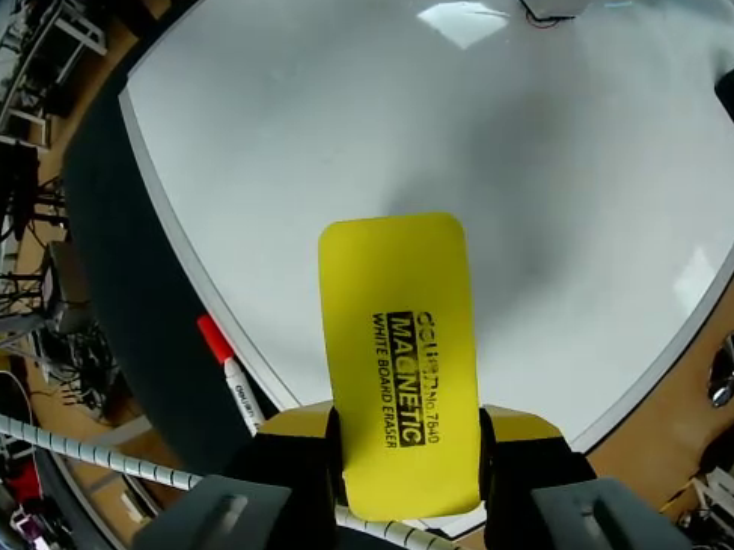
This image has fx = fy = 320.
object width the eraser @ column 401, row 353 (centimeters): 4.7
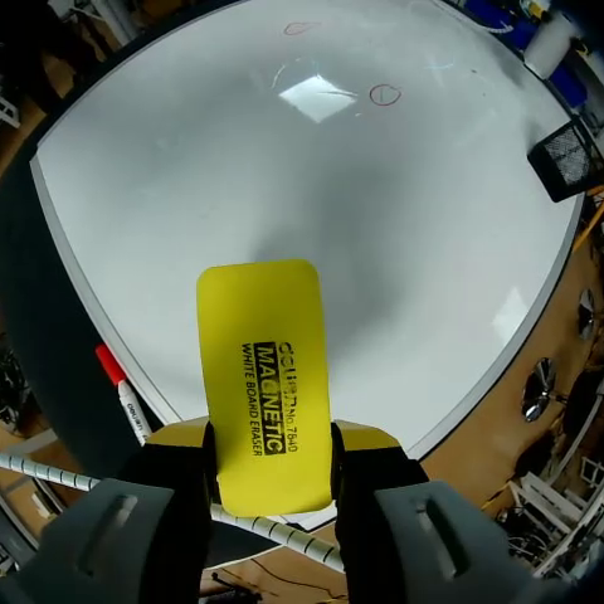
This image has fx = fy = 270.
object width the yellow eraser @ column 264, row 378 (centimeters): 4.6
